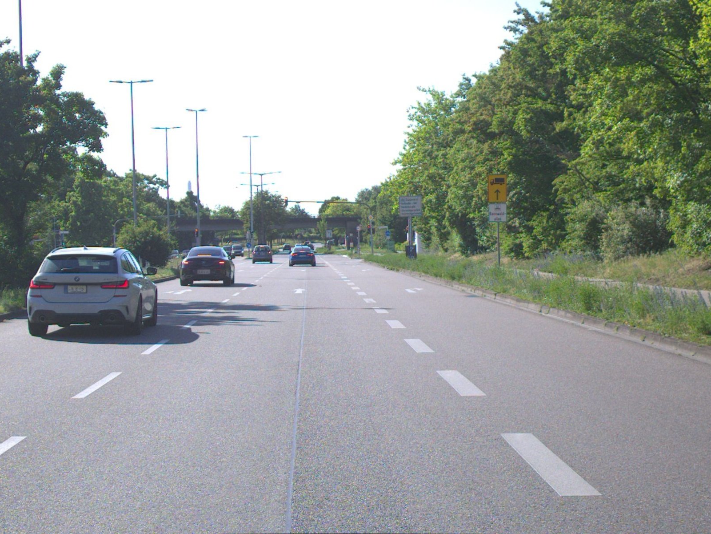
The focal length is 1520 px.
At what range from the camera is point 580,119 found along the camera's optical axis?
57.6 metres

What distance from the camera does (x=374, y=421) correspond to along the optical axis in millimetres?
13312

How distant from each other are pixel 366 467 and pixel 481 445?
146cm

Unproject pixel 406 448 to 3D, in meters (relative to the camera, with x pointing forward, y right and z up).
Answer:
(11.34, 0.38, -1.34)

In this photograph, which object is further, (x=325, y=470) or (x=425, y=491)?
(x=325, y=470)

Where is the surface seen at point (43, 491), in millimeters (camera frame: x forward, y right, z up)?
(9421, -1934, -1379)

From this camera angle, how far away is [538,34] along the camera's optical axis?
6959cm

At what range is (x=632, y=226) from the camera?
51249 mm

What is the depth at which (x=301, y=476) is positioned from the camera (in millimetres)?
10198

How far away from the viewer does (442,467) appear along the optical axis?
413 inches

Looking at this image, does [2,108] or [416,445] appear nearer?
[416,445]

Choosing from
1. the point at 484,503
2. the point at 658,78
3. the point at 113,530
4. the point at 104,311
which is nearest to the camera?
the point at 113,530

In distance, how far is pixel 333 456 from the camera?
11.1m

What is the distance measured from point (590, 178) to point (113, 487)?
49.1 m

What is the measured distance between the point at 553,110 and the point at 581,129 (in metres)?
7.43

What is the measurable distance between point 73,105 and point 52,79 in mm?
4387

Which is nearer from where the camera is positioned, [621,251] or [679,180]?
[679,180]

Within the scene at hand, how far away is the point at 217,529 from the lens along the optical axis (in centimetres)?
815

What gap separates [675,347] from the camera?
70.6 feet

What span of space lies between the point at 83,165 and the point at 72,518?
113 ft

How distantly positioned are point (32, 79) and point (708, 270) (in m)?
18.7

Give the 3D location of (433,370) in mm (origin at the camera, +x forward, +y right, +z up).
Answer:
(18408, 944, -1241)

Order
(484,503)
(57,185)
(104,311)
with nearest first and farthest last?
1. (484,503)
2. (104,311)
3. (57,185)
